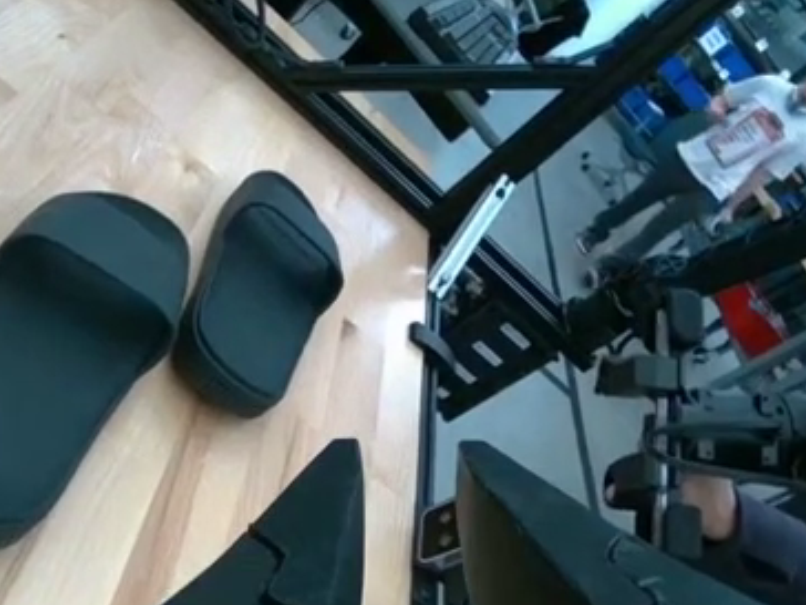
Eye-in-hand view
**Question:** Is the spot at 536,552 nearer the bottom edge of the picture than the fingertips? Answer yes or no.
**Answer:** Yes.

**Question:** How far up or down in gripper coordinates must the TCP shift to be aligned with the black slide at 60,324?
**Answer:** Down 5.5 centimeters.

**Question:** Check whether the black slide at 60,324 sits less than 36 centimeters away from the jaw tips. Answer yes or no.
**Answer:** Yes.

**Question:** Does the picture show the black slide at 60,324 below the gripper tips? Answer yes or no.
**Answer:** No.

